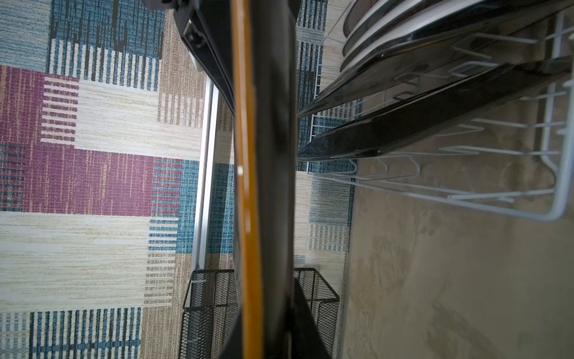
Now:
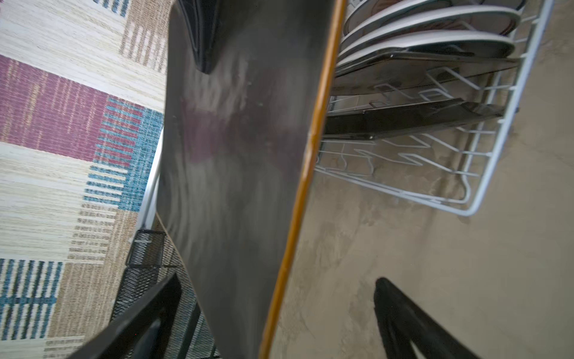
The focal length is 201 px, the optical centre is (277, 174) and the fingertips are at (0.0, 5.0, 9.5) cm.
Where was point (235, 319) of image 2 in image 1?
out of view
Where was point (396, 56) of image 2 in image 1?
[389, 53]
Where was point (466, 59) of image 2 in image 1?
[497, 20]
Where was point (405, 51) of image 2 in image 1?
[406, 41]
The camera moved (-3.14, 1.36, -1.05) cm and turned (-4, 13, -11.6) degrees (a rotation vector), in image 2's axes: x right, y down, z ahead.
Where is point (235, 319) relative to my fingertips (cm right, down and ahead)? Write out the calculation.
Same point in image 1: out of view, so can't triangulate
Depth by eye: about 9.6 cm
Right of the camera: about -2.0 cm
Down from the camera: about 6.5 cm
Offset = (right, down, depth) - fingertips = (-2.0, 6.5, 9.6) - (0.0, 5.0, 9.5) = (-2.0, 1.5, 0.1) cm
Is that point where the fingertips would close? maybe
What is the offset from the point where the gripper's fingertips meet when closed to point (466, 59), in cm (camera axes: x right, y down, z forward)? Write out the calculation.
Same point in image 1: (497, 20)
Lens distortion: small, but non-square pixels can throw off triangulation
Depth by eye: about 18.1 cm
Right of the camera: about 17.1 cm
Down from the camera: about -9.7 cm
Offset = (right, down, depth) - fingertips = (17.1, -9.7, 18.1) - (0.0, 5.0, 9.5) = (17.1, -14.7, 8.6) cm
Is that point where the fingertips would close? no
